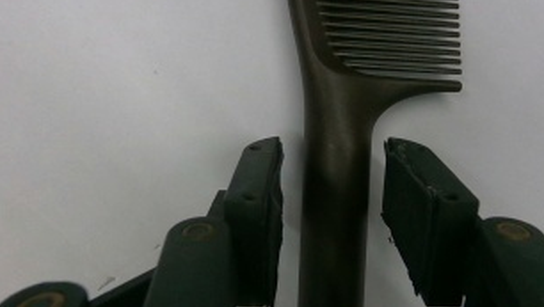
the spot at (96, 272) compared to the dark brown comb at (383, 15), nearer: dark brown comb at (383, 15)
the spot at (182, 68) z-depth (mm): 114
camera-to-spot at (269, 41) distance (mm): 113
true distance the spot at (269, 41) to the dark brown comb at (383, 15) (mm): 36
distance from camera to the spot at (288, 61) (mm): 113
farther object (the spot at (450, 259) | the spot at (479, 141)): spot at (479, 141)
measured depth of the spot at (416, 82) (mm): 89
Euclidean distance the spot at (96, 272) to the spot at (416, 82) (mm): 107
